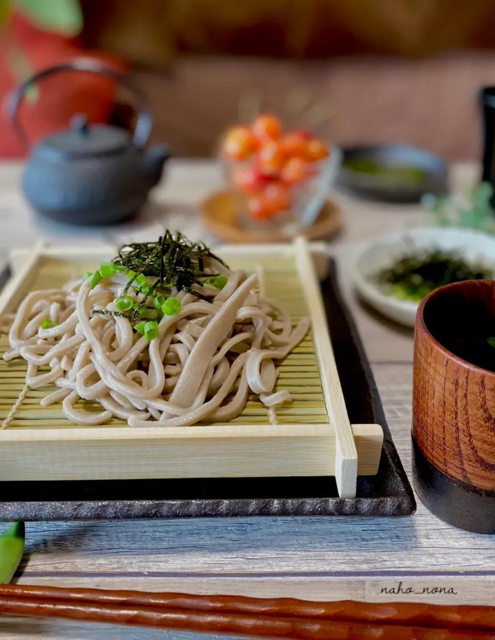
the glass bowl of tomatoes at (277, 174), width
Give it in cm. 10.5 centimeters
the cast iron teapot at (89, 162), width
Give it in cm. 15.9 centimeters
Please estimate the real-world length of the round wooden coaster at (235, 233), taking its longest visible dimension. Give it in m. It measures roughly 0.131 meters.
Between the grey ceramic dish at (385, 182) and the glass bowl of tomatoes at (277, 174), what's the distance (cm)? I get 13.7 centimeters.
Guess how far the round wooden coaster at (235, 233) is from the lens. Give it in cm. It's roughly 83.8 centimeters from the lens.
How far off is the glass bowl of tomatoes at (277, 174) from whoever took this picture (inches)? 34.1 inches, roughly.
